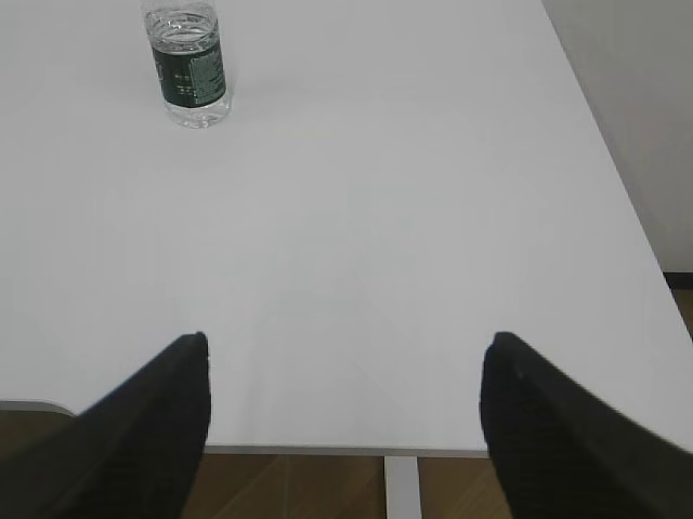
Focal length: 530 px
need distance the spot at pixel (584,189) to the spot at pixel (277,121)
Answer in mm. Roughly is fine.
~297 millimetres

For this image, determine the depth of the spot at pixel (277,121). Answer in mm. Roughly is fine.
~525 millimetres

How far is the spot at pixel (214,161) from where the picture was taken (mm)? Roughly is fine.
~483 millimetres

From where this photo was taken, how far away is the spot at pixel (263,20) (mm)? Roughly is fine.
~631 millimetres

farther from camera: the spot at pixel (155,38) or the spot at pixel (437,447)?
the spot at pixel (155,38)

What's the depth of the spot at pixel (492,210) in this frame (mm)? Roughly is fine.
~468 millimetres

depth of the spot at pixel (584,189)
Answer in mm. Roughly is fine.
~492 millimetres

